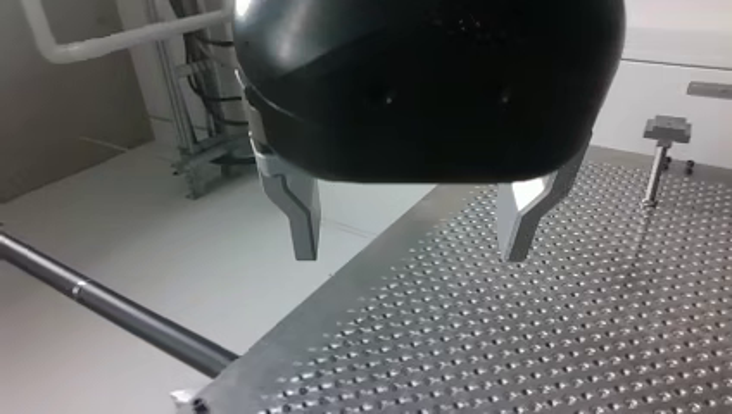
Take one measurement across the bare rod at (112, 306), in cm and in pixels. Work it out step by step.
Actual size ≈ 2.8 cm
Opposite edges: (106, 318), (119, 294)
Apparent size = √((119 - 106)² + (318 - 294)²) = 27 px
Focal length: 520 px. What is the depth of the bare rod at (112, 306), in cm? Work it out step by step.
Distance from the camera = focal length × actual size / apparent size = 520 × 2.8 / 27 = 53.9 cm
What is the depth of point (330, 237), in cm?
191.9
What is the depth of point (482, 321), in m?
0.484
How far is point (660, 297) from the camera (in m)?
0.502
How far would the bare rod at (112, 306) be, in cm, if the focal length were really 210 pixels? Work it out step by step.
Distance from the camera = focal length × actual size / apparent size = 210 × 2.8 / 27 = 21.8 cm
